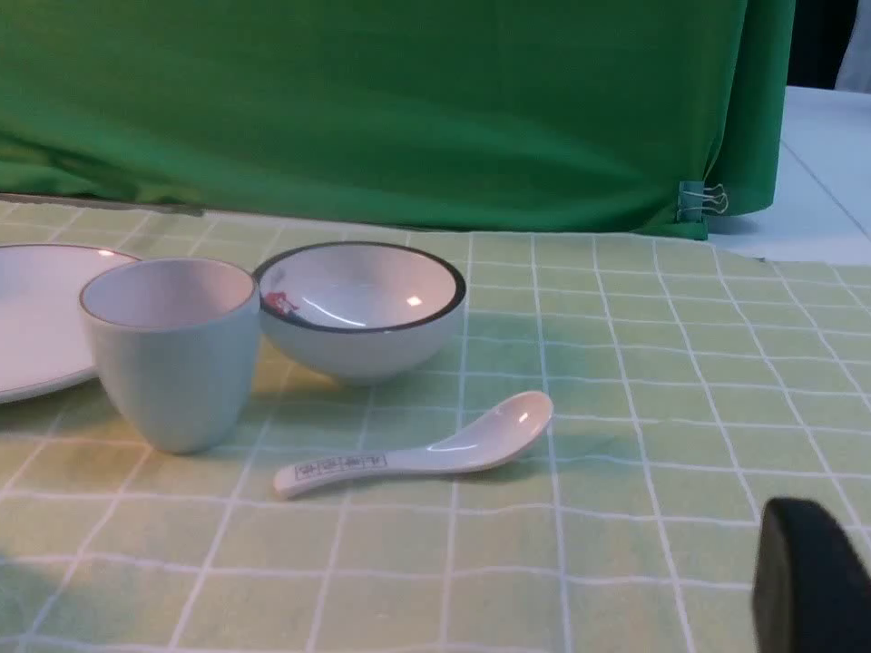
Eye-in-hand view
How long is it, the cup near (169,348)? 8.7 cm
